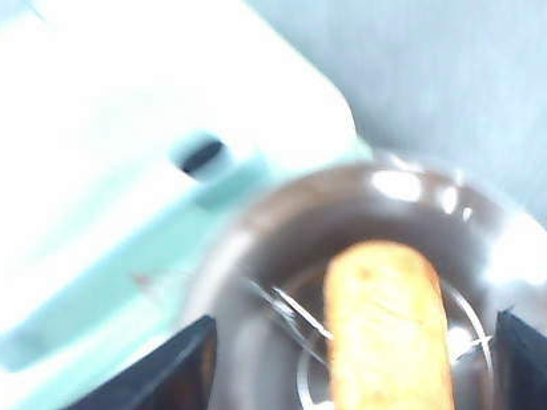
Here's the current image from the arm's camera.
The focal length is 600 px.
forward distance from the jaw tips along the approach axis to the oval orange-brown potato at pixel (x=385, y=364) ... 80 mm
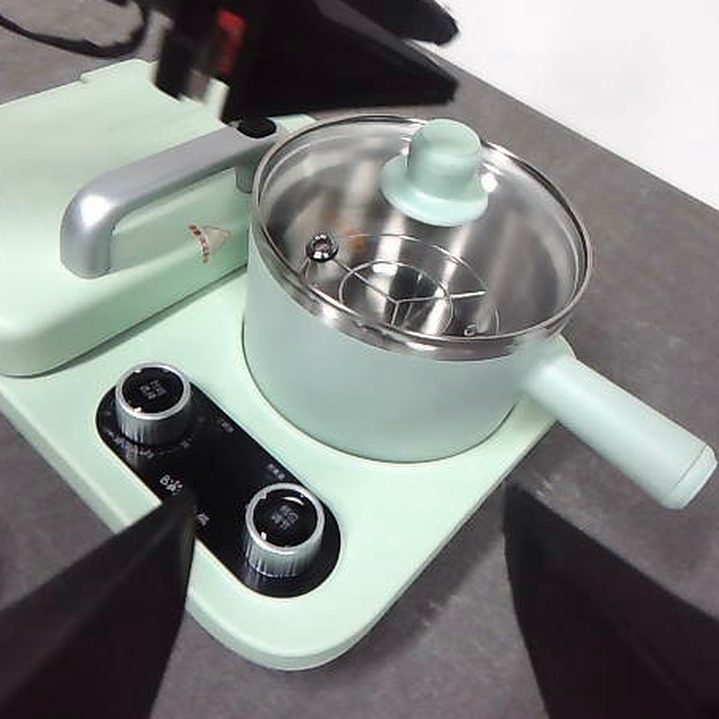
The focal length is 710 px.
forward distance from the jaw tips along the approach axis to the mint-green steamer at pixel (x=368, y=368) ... 167 mm
